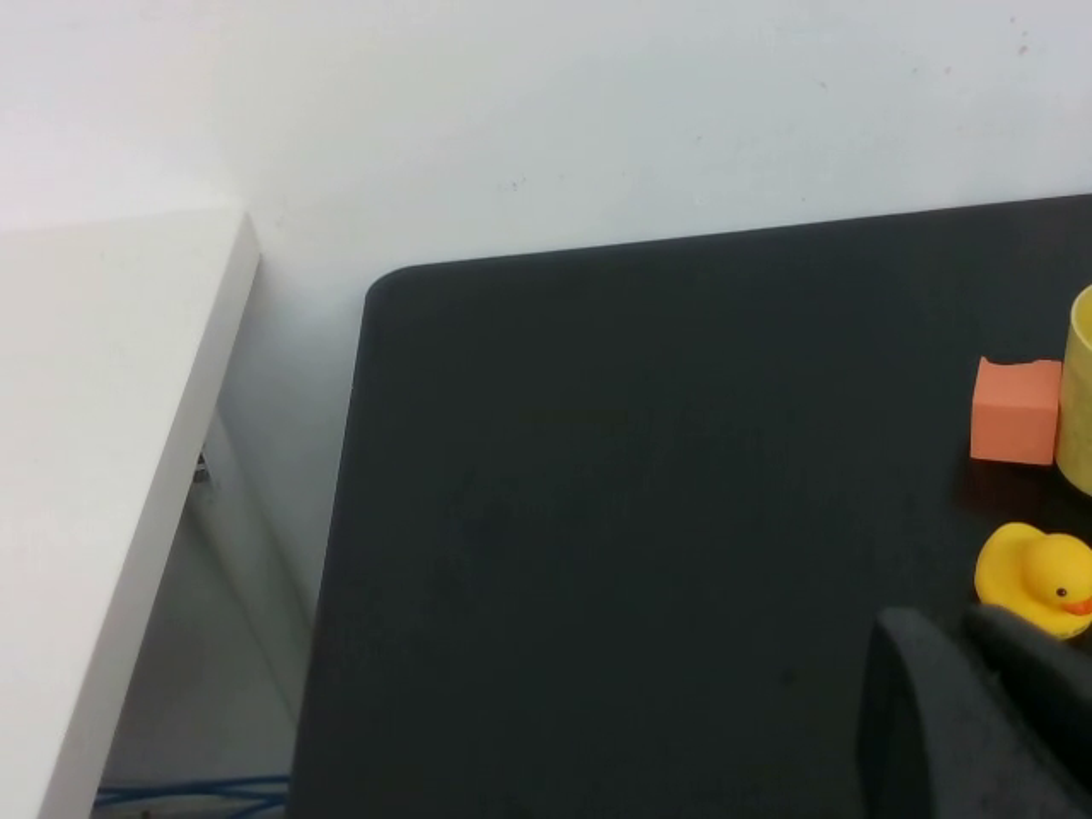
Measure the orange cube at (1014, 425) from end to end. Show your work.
Real span ~ 5.0 cm
Opposite edges: (1012, 461), (1018, 365)
Apparent span = sqrt((1018 - 1012)**2 + (461 - 365)**2) = 96 px
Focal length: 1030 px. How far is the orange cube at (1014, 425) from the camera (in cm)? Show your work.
Depth = focal length * real span / apparent span = 1030 * 5.0 / 96 = 53.6 cm
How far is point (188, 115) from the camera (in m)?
0.695
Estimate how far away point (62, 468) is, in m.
0.538
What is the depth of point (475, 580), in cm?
51.8
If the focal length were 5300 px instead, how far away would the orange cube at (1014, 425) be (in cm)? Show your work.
Depth = focal length * real span / apparent span = 5300 * 5.0 / 96 = 276.0 cm
